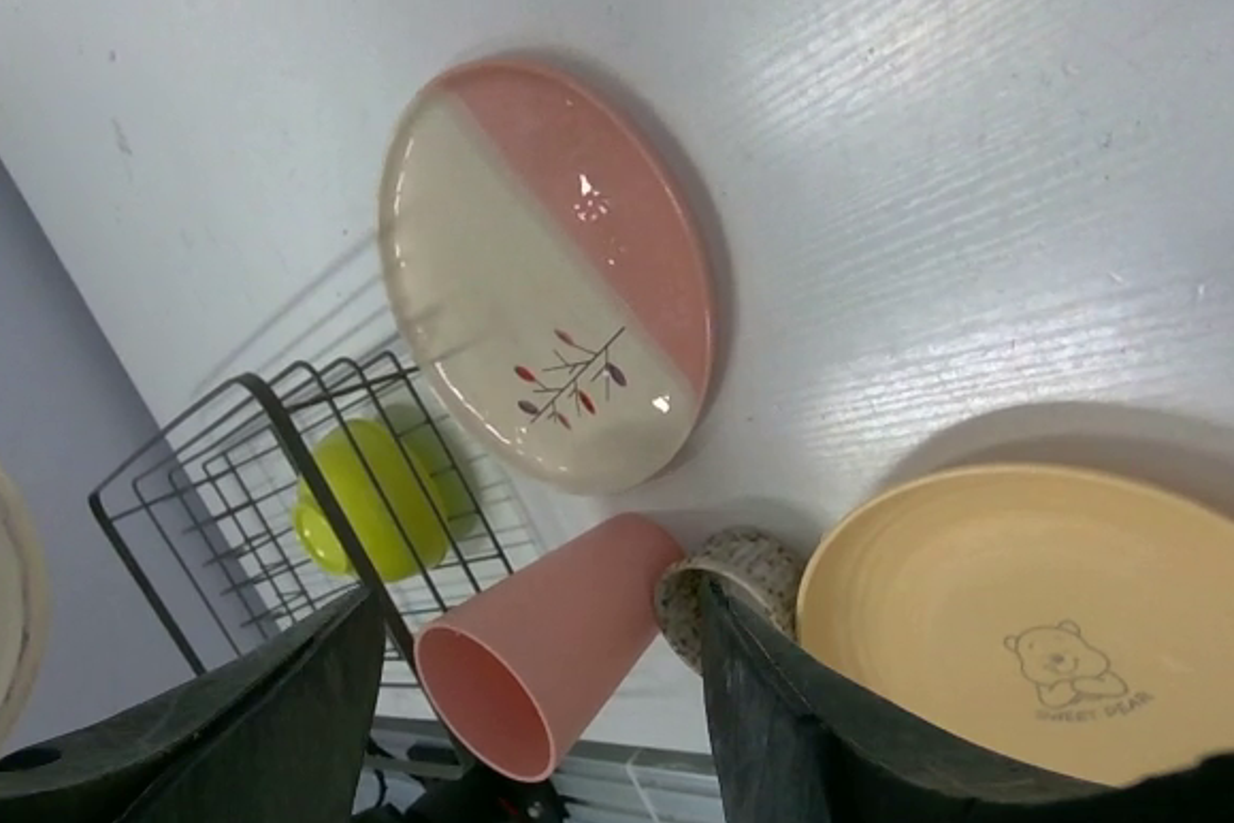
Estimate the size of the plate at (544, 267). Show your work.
Actual span: about 20.7 cm
Edges: (446, 74), (647, 477)
Apparent span = sqrt((647 - 446)^2 + (477 - 74)^2) = 450 px
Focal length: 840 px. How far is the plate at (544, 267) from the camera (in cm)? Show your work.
Distance from the camera = focal length * actual span / apparent span = 840 * 20.7 / 450 = 38.6 cm
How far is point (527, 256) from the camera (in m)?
0.398
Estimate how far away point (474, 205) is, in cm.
40.4
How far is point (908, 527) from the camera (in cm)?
32.9
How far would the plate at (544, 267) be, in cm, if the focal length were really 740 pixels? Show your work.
Distance from the camera = focal length * actual span / apparent span = 740 * 20.7 / 450 = 34.0 cm
